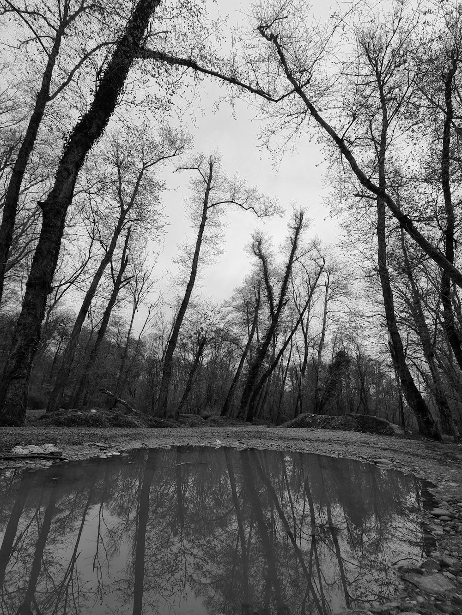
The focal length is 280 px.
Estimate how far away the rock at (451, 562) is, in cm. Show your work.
Edges: (439, 559), (461, 566)
Real span ≈ 17.1 cm
Span in the image = √((461 - 439)² + (566 - 559)²) = 23 px
Depth = focal length × real span / span in the image = 280 × 17.1 / 23 = 208.2 cm
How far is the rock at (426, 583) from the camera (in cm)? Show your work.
Edges: (403, 579), (451, 581)
Real span ≈ 30.2 cm
Span in the image = √((451 - 403)² + (581 - 579)²) = 48 px
Depth = focal length × real span / span in the image = 280 × 30.2 / 48 = 176.2 cm
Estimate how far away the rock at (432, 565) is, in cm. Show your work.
Edges: (423, 562), (440, 570)
Real span ≈ 13.1 cm
Span in the image = √((440 - 423)² + (570 - 562)²) = 19 px
Depth = focal length × real span / span in the image = 280 × 13.1 / 19 = 193.1 cm
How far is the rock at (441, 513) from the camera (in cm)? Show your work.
Edges: (429, 512), (452, 513)
Real span ≈ 23.7 cm
Span in the image = √((452 - 429)² + (513 - 512)²) = 23 px
Depth = focal length × real span / span in the image = 280 × 23.7 / 23 = 288.5 cm
